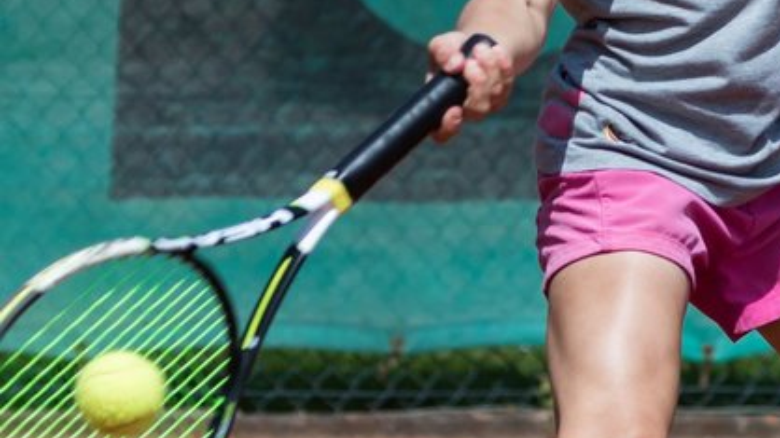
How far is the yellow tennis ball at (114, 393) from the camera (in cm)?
767.6
